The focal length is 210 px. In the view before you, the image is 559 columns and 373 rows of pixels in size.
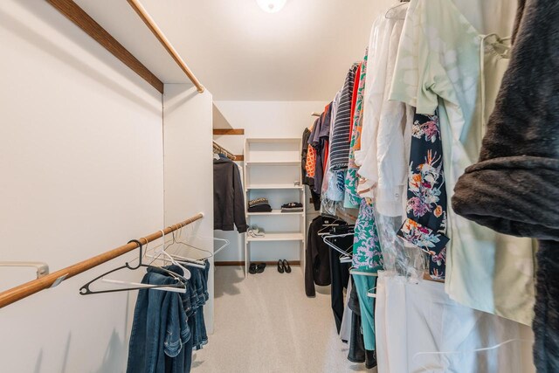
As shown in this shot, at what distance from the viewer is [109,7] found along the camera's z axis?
34.8 inches

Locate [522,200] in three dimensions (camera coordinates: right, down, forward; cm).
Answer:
(34, 2, 30)

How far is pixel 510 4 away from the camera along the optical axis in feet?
2.01

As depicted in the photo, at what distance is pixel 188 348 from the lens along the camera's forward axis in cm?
99

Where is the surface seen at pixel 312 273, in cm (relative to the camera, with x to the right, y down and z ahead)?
(30, 80, 193)

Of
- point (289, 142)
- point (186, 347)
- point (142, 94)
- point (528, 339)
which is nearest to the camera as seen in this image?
point (528, 339)

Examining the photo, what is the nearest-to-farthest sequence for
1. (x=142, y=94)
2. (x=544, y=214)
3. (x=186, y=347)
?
(x=544, y=214) < (x=186, y=347) < (x=142, y=94)

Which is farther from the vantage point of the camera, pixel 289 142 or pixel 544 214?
pixel 289 142

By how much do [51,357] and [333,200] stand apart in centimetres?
137

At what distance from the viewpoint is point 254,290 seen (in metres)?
2.21

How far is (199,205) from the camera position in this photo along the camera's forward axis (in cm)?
153

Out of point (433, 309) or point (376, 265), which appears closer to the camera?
point (433, 309)

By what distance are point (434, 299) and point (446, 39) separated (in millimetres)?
795

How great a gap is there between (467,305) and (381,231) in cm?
37

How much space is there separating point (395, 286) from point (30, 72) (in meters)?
1.44

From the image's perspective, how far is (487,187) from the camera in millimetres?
329

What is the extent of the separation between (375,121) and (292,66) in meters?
1.54

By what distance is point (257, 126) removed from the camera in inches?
110

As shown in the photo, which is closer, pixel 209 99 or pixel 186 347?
pixel 186 347

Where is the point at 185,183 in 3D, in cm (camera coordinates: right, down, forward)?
(-67, -2, 152)

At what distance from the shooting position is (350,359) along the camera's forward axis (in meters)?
1.25

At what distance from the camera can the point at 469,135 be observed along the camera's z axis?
578 millimetres

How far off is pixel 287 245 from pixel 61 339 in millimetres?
2302
